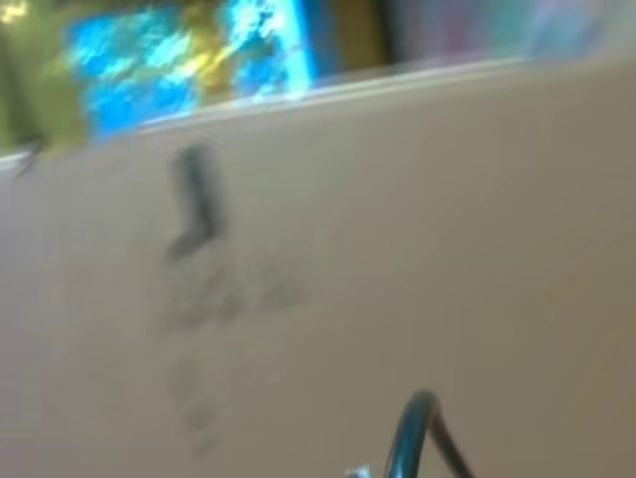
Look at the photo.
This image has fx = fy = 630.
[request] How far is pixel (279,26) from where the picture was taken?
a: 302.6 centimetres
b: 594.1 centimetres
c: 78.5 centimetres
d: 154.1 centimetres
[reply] a
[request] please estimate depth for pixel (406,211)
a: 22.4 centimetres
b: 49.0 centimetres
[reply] b
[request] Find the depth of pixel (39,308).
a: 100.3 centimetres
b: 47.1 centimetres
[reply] b
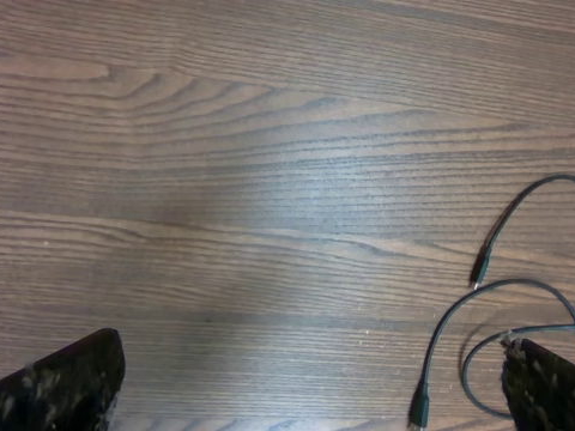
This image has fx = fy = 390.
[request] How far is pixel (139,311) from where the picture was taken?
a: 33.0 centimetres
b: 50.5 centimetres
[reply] a
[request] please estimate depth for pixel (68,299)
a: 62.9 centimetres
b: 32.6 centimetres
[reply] b
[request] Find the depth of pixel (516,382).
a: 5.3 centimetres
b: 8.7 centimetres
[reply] b
